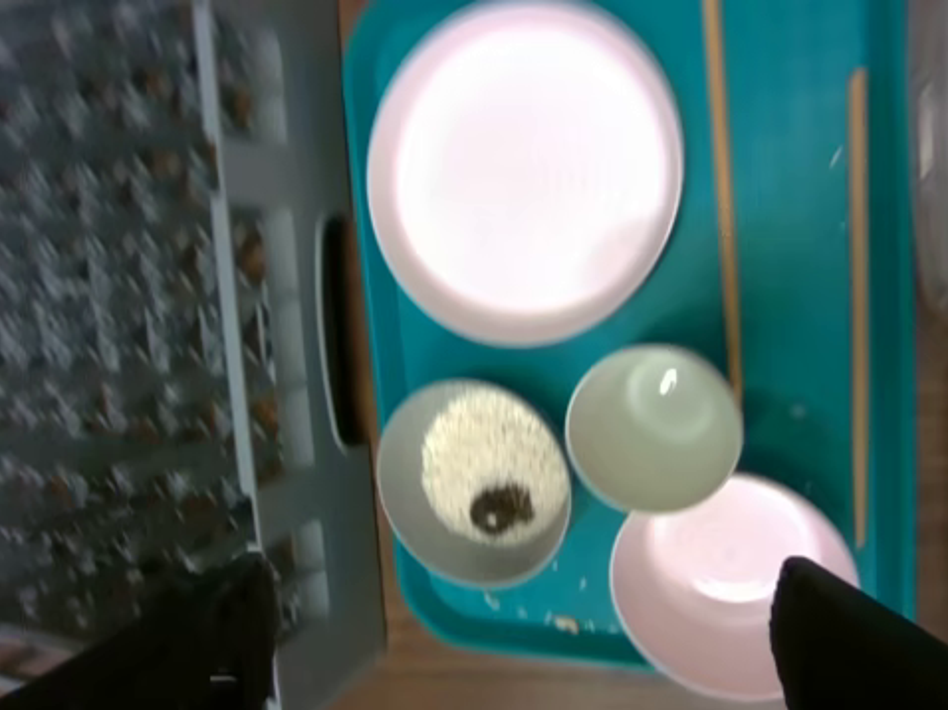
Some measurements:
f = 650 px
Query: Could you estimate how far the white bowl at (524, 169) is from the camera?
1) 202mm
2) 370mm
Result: 2) 370mm
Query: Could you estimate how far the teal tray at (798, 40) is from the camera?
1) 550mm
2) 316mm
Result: 2) 316mm
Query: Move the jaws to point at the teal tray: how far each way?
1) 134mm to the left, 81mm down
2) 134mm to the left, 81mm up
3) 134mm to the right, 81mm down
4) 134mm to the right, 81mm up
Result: 4) 134mm to the right, 81mm up
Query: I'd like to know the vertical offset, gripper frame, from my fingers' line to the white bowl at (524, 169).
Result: 14mm up
